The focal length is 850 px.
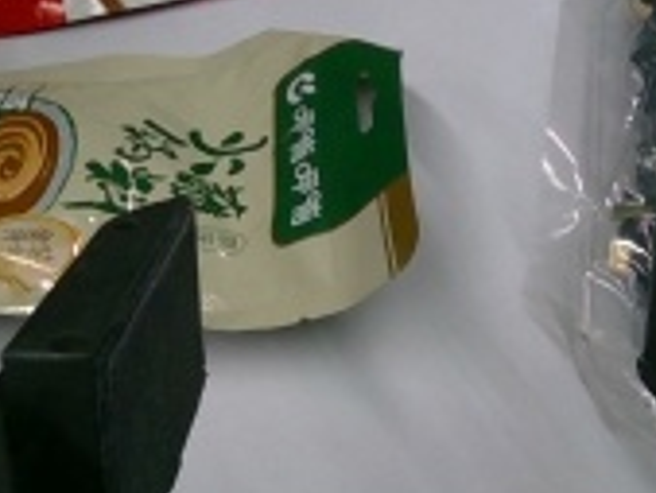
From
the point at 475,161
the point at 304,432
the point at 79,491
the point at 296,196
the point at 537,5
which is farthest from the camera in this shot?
the point at 537,5

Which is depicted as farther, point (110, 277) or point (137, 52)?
point (137, 52)

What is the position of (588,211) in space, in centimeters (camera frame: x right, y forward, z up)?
(7.2, 23.2, 1.0)

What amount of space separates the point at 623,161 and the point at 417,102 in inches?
3.04

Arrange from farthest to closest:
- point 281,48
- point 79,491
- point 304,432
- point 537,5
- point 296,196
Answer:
point 537,5 → point 281,48 → point 296,196 → point 304,432 → point 79,491

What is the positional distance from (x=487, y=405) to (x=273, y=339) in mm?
59

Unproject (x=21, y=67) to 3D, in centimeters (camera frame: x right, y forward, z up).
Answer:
(-11.5, 31.7, 6.7)

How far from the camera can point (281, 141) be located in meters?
0.26

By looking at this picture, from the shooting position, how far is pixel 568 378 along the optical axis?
217 millimetres

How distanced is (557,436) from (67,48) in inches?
9.02

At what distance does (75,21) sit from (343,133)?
14.8 centimetres

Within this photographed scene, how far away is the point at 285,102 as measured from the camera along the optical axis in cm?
27.2

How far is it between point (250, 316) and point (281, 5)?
0.504 ft

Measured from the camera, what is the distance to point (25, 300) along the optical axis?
0.760ft

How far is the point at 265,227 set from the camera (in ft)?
0.80

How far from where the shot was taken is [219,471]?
21.0cm

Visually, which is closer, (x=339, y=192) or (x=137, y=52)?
(x=339, y=192)

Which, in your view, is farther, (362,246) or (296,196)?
(296,196)

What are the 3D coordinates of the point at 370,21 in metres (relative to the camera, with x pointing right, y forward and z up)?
(0.016, 0.317, 0.086)

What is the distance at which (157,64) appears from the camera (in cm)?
30.6

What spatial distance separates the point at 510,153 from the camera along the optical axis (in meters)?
0.27

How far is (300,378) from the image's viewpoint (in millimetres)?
224

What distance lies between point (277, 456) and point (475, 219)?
92 millimetres
